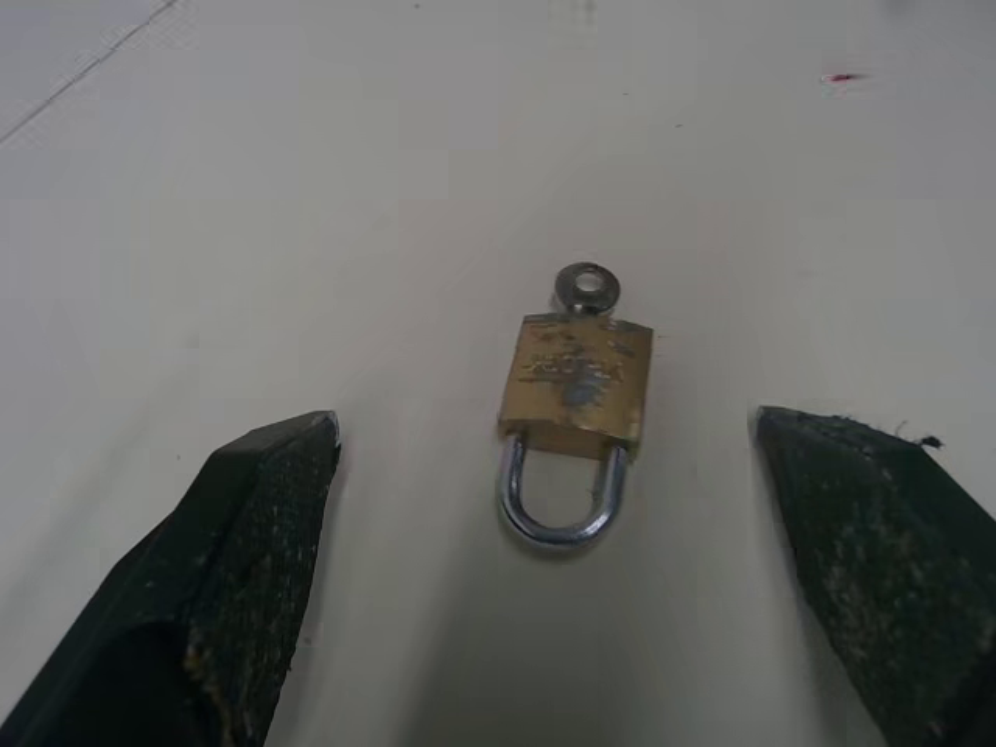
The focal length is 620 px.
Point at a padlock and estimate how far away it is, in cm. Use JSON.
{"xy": [576, 389], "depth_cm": 10.0}
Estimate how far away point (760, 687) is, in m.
0.08
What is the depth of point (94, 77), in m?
0.19
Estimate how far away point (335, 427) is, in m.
0.10
